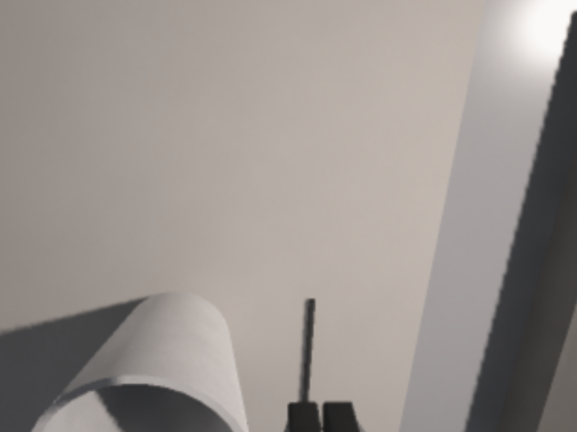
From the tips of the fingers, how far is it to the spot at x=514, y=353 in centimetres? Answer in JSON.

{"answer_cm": 20.6}

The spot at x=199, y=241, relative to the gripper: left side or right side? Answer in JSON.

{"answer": "left"}

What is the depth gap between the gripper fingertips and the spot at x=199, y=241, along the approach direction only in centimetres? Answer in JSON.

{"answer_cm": 14.4}

